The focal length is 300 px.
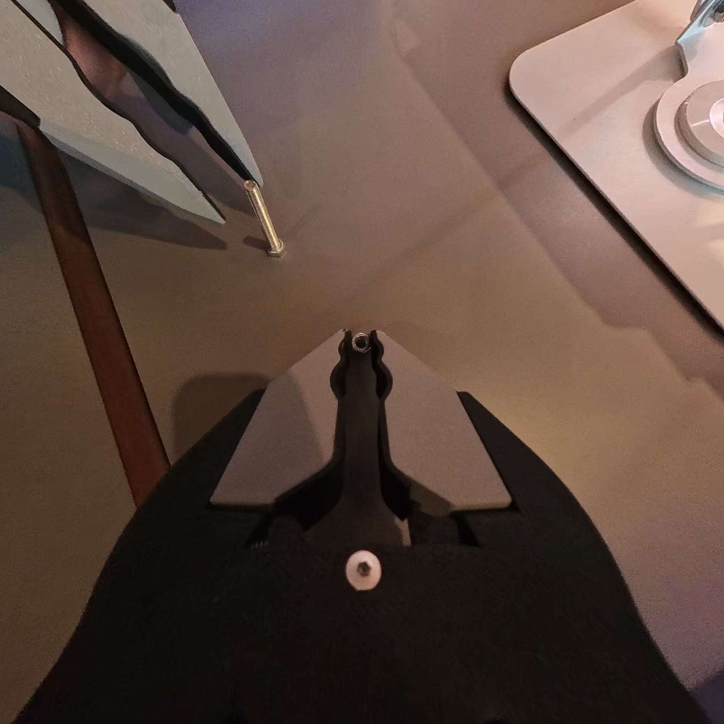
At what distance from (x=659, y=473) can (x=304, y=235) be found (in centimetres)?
21.1

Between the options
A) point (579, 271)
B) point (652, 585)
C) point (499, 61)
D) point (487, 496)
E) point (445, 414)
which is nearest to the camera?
point (487, 496)

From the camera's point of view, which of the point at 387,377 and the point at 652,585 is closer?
the point at 387,377

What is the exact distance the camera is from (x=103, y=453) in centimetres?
14.8

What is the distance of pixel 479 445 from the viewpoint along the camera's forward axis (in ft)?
0.253

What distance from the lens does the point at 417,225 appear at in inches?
6.82

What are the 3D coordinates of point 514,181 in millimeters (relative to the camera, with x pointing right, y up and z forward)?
(89, 106, 178)

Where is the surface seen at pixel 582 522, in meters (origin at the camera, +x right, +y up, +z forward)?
(0.044, -0.032, 0.061)

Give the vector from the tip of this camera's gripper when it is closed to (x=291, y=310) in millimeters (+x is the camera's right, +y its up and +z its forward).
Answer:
(-37, 13, 11)

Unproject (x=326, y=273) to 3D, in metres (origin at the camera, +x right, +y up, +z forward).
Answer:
(-0.020, 0.049, 0.168)

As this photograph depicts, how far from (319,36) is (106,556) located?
33.3cm

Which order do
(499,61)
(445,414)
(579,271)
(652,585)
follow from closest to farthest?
(445,414) → (652,585) → (579,271) → (499,61)

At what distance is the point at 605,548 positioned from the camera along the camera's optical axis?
5.6 cm

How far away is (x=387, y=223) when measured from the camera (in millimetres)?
174

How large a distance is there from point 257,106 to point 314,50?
6.0 centimetres

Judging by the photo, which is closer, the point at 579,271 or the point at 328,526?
the point at 328,526

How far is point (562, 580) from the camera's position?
0.052 meters

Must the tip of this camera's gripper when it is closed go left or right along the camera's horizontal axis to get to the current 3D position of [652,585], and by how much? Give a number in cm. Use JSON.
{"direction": "right", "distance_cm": 12.2}

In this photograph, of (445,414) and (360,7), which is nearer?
(445,414)

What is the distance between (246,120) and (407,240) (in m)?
0.134

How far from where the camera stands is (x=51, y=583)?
0.135 m

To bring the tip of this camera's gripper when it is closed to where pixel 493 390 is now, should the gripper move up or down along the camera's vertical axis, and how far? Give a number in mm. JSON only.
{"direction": "down", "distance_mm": 29}

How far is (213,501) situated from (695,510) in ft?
0.640

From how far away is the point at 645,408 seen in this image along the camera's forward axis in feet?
0.476

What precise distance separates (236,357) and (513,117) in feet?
0.725

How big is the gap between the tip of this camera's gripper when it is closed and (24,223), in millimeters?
214

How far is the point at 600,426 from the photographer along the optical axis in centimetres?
14.4
